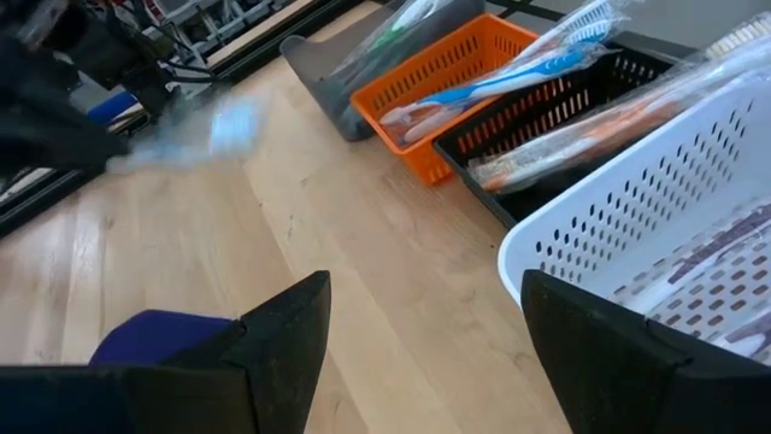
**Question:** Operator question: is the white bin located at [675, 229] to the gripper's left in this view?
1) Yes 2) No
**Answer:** 2)

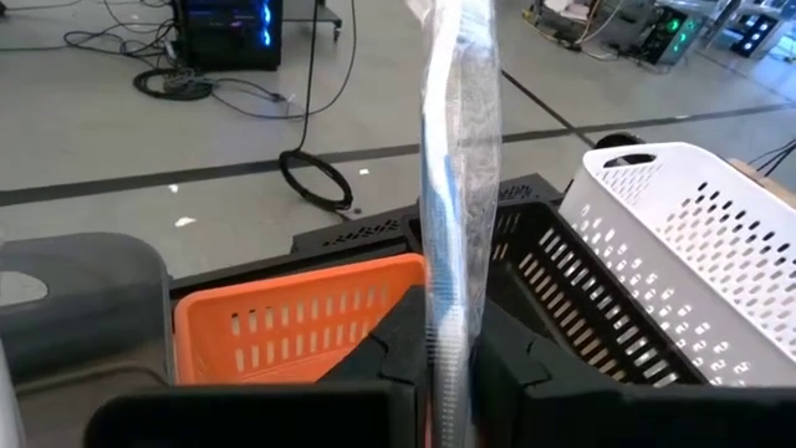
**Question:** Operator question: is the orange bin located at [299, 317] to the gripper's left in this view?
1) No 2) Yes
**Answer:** 2)

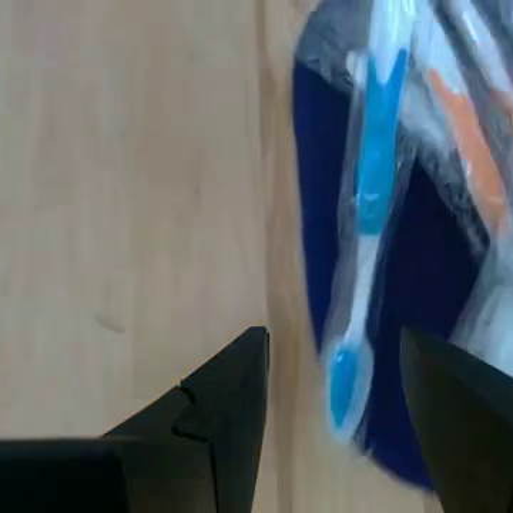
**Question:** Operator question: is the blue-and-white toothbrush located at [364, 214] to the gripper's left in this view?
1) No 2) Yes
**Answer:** 1)

